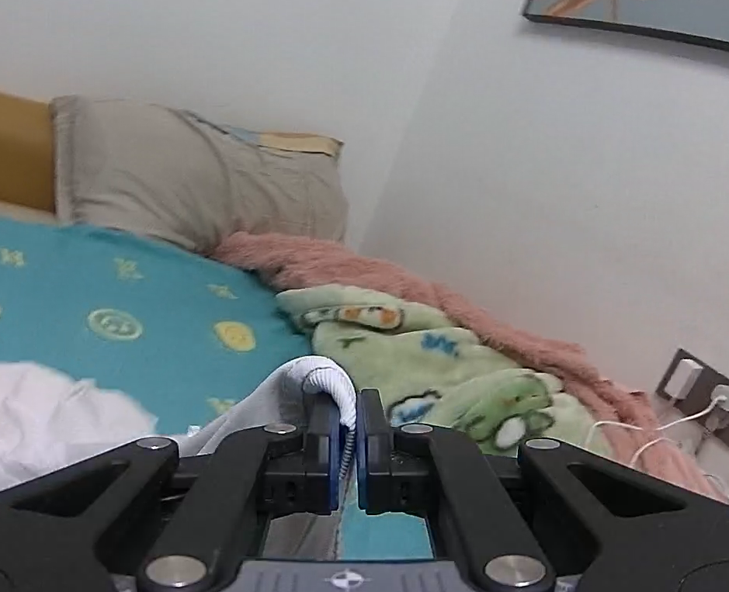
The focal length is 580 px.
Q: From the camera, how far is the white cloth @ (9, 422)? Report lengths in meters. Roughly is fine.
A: 0.40 m
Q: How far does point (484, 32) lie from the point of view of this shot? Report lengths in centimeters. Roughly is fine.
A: 134 cm
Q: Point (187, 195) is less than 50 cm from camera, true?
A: no
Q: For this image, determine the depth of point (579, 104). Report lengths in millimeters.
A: 1080 mm
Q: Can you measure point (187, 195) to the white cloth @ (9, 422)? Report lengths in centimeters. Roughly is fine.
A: 76 cm
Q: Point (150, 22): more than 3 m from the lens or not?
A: no
